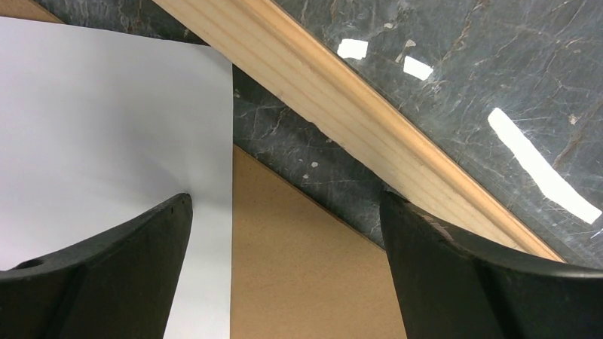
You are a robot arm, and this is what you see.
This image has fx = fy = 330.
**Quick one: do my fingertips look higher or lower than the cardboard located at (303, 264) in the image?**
higher

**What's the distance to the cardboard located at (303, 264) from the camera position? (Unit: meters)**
0.173

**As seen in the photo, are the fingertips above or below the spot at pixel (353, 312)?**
above

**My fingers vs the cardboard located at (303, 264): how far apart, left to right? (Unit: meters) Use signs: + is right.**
+0.010

